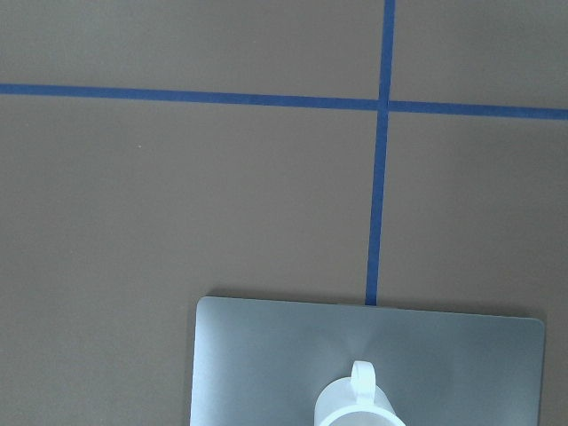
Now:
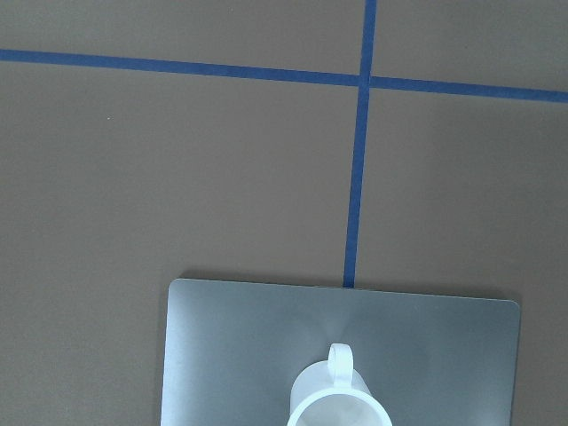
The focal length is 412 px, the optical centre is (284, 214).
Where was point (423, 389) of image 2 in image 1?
[446, 406]
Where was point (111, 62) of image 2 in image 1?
[143, 93]
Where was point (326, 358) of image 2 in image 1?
[349, 375]
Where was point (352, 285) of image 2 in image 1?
[375, 302]
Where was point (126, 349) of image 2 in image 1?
[157, 363]
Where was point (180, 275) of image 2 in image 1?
[208, 293]
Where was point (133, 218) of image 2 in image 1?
[163, 239]
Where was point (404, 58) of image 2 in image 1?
[422, 81]
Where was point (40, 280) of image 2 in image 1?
[77, 297]
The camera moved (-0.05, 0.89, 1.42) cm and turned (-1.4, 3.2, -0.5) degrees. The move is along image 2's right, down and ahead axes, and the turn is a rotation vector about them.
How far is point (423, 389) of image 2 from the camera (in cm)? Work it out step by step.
Same point in image 1: (446, 406)
Lens distortion: small
Without the rotation = (446, 406) rotated by (1.4, -3.2, 0.5) degrees = (417, 392)
Parallax in x = 417 − 423 = -6 px, too small to triangulate
Depth by eye ≈ 36.0 cm
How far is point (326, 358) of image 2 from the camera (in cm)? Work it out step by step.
Same point in image 1: (349, 375)
Lens distortion: small
Without the rotation = (349, 375) rotated by (1.4, -3.2, 0.5) degrees = (324, 363)
Parallax in y = 363 − 358 = 5 px, too small to triangulate
Depth by eye ≈ 36.0 cm
